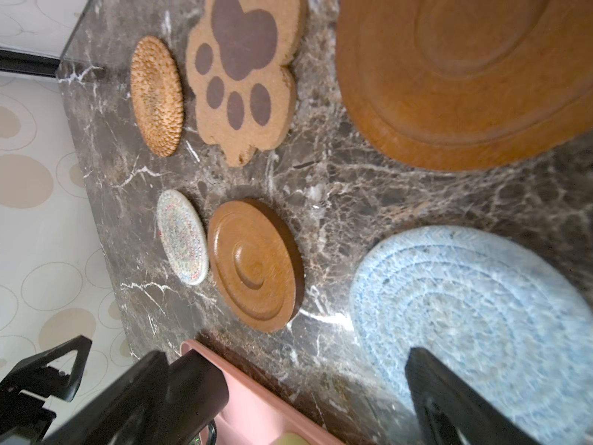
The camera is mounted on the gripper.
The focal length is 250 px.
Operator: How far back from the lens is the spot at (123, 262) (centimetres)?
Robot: 48.2 cm.
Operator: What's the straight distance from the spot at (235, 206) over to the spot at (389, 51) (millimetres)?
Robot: 139 mm.
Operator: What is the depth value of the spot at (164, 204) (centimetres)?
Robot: 28.6 cm.
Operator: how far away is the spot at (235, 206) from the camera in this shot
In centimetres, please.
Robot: 20.0 cm.
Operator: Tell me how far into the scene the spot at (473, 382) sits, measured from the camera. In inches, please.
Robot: 4.9 in.
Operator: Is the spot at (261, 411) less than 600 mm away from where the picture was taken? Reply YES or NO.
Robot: YES.
